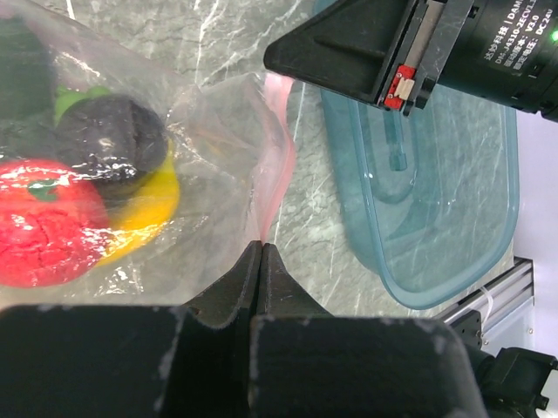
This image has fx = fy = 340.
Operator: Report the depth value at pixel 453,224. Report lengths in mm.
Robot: Measured from the camera, pixel 453,224 is 484mm away.
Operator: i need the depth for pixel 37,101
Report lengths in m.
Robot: Along the camera's viewing axis, pixel 37,101 is 0.220m out.
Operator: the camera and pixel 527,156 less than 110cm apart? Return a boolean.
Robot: True
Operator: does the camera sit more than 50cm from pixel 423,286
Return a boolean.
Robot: False
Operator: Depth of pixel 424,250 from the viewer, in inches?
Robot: The estimated depth of pixel 424,250 from the camera is 17.8in.
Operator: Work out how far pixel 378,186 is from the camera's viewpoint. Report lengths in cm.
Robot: Looking through the camera, pixel 378,186 is about 39.7cm away.
